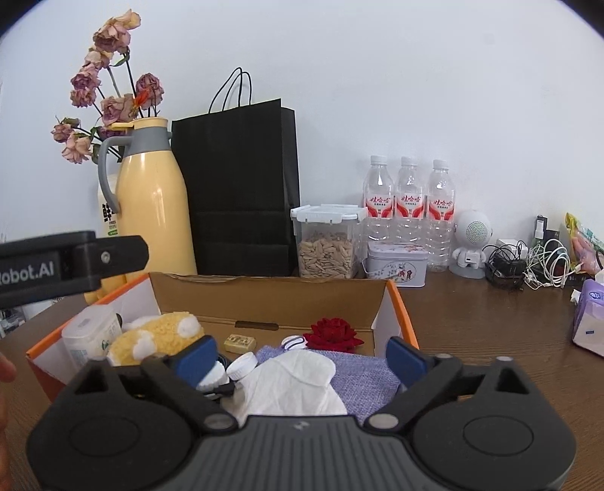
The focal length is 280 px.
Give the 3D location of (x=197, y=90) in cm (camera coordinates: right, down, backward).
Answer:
(-25.6, -44.2, -54.0)

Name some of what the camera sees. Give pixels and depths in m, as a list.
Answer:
- cardboard box [272, 298]: 0.342 m

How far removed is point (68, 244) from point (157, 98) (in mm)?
491

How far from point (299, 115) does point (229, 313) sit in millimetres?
429

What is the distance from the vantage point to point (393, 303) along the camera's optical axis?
0.885ft

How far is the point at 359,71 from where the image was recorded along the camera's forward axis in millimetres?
469

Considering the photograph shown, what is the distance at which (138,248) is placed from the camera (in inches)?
5.13

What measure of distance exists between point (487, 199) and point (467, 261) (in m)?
0.149

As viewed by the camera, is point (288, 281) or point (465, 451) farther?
point (288, 281)

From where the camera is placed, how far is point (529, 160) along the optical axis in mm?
445

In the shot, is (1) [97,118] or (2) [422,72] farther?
(1) [97,118]

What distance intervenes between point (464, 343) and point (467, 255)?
279 mm

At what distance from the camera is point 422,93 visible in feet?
1.505

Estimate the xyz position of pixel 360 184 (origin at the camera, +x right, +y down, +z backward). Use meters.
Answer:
(0.119, -0.182, -0.557)

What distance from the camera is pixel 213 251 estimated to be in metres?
0.545

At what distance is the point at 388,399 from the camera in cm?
16.0

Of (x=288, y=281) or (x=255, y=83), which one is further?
(x=255, y=83)

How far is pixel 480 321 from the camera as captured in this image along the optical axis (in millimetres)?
342
